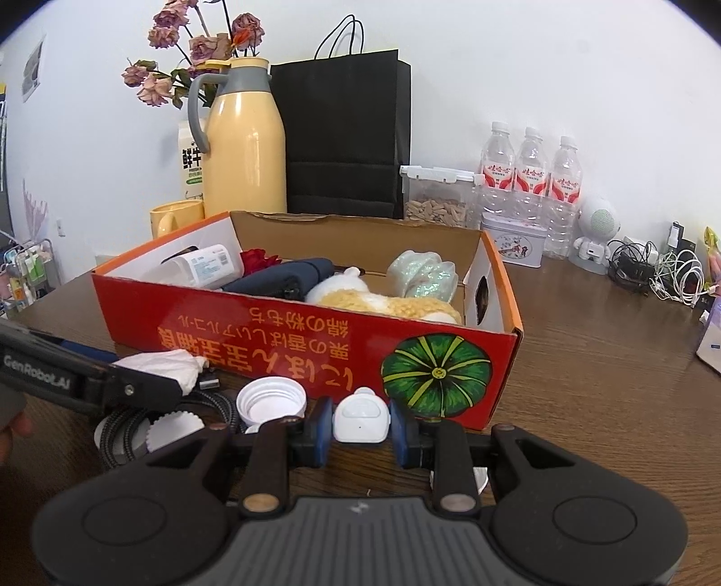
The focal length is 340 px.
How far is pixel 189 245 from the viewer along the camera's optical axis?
1.108 feet

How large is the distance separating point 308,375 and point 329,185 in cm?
43.4

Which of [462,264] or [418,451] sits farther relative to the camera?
[462,264]

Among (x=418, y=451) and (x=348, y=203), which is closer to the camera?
(x=418, y=451)

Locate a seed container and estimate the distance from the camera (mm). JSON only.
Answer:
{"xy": [437, 198], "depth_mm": 472}

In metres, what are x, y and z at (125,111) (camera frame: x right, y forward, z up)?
(-0.749, 0.699, 0.680)

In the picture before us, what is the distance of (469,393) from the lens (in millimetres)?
174

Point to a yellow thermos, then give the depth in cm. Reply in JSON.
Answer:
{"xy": [245, 144], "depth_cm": 41.4}

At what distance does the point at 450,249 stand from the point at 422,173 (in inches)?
6.74

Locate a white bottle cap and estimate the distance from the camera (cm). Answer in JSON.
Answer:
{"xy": [270, 402], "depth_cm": 18.5}

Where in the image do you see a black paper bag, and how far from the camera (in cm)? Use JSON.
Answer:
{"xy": [347, 134], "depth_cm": 48.7}

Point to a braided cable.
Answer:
(109, 438)

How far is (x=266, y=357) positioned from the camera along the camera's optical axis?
20.0 cm

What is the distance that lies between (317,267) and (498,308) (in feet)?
0.512

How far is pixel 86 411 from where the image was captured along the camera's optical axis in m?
0.103

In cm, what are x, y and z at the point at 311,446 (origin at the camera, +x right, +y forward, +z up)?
(-1.4, 9.1, -3.4)

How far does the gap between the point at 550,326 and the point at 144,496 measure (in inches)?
13.91

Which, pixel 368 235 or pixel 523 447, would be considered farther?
pixel 368 235

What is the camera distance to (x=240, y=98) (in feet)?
1.268

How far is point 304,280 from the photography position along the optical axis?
24.7 centimetres

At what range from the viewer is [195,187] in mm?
547

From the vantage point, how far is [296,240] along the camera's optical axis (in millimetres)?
404
